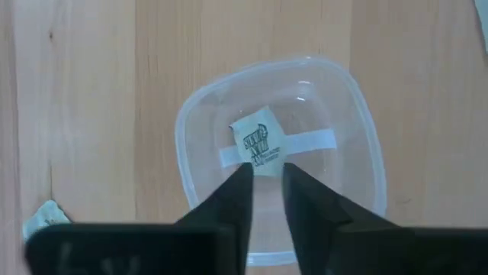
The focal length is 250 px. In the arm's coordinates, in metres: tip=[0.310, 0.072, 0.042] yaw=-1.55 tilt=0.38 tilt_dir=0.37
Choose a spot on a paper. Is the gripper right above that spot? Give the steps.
Paper: pixel (260, 136)
Spot straight below the gripper: (272, 166)
Offset right in the picture ≈ -0.008 m
Offset up in the picture ≈ 0.019 m
Picture right, in the arm's axes = (cos(yaw), sin(yaw)) = (cos(-1.55), sin(-1.55)) = (0.021, -1.000)
Picture up, in the arm's axes = (-sin(yaw), cos(yaw)) = (1.000, 0.021)
Move = offset right * picture right + offset up * picture up = -0.008 * (0.021, -1.000) + 0.019 * (1.000, 0.021) = (0.019, 0.008) m
Goal = tip + move = (0.310, 0.072) + (0.019, 0.008) = (0.329, 0.080) m
Length of the move = sqrt(0.019^2 + 0.008^2) = 0.021 m
Lined up (within 0.02 m)? 0.021 >= 0.02, so no
